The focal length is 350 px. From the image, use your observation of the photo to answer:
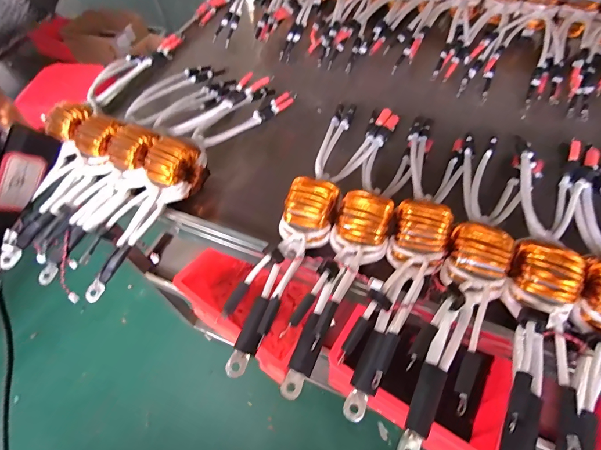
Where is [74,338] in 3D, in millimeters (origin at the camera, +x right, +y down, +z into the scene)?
(-852, 430, 1326)

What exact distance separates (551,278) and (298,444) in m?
1.088

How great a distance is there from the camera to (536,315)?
355 millimetres

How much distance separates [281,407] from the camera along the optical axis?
1.254 meters

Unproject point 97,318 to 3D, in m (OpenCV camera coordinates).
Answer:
(-0.795, 0.365, 1.379)

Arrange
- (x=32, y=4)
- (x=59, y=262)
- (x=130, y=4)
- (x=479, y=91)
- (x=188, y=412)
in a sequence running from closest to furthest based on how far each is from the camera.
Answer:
(x=32, y=4) → (x=59, y=262) → (x=479, y=91) → (x=188, y=412) → (x=130, y=4)

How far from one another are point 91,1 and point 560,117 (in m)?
2.515

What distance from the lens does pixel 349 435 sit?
3.850 ft

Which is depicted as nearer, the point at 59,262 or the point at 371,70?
the point at 59,262

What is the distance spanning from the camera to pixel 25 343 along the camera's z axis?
1240 millimetres

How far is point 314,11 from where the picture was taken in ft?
2.823

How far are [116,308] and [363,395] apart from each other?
131.7 cm

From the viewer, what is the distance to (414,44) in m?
0.686

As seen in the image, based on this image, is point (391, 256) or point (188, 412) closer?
point (391, 256)

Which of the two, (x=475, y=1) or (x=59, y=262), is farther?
(x=475, y=1)

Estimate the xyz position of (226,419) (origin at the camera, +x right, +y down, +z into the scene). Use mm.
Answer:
(-271, 707, 1276)

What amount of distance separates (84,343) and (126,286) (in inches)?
9.83

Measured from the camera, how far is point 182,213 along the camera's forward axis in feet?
1.832

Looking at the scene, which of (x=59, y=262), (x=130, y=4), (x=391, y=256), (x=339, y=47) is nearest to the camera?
(x=391, y=256)

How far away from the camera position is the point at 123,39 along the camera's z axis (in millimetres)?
2160

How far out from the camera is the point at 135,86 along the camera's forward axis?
28.63 inches

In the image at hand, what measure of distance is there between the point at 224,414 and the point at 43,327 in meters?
0.733

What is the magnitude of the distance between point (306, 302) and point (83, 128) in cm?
44.5
